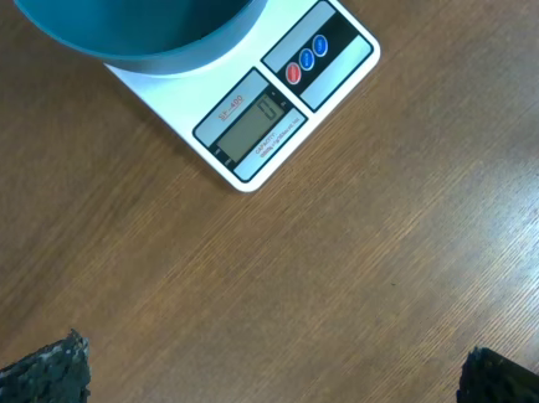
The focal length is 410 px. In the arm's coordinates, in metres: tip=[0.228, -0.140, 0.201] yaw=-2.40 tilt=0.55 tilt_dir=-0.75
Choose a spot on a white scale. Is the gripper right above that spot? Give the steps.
White scale: pixel (244, 106)
Spot straight below the gripper: (292, 293)
Error right in the picture ~ -0.037 m
Error up in the picture ~ 0.137 m
Picture right, in the arm's axes = (cos(yaw), sin(yaw)) = (cos(-2.40), sin(-2.40)) = (-0.737, -0.675)
Picture up, in the arm's axes = (-sin(yaw), cos(yaw)) = (0.675, -0.737)
Move = error right * picture right + error up * picture up = -0.037 * (-0.737, -0.675) + 0.137 * (0.675, -0.737) = (0.120, -0.076) m
Goal = tip + move = (0.228, -0.140) + (0.120, -0.076) = (0.348, -0.216) m
Distance to move = sqrt(0.120**2 + (-0.076)**2) = 0.142 m
Lined up (within 0.02 m)? 0.142 >= 0.02, so no
